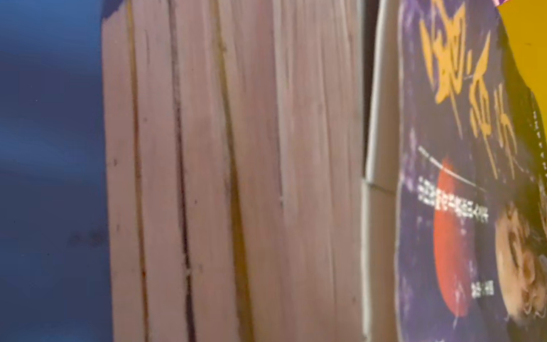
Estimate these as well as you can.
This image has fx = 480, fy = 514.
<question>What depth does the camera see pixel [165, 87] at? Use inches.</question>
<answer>5.0 inches</answer>
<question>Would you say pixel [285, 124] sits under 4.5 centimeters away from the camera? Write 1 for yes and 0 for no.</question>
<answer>0</answer>
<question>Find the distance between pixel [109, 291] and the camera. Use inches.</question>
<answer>5.3 inches</answer>
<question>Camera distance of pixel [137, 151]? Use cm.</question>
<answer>13.4 centimeters</answer>
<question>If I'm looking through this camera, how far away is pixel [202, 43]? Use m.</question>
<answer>0.117 meters</answer>
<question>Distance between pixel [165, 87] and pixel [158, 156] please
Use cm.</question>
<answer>1.6 centimeters</answer>
